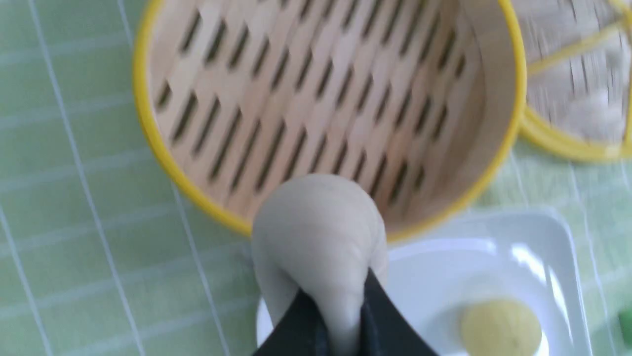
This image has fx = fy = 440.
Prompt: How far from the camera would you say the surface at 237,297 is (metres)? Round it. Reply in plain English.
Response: The depth of the surface at 237,297 is 0.29 m.

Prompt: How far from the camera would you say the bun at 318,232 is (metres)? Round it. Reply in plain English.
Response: The depth of the bun at 318,232 is 0.11 m.

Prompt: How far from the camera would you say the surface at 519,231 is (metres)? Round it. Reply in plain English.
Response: The depth of the surface at 519,231 is 0.33 m.

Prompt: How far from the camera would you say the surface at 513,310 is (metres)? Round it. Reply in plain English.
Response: The depth of the surface at 513,310 is 0.31 m.

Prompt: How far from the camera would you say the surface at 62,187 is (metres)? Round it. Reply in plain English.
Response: The depth of the surface at 62,187 is 0.27 m.

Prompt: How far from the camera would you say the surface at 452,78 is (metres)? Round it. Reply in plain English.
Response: The depth of the surface at 452,78 is 0.29 m.

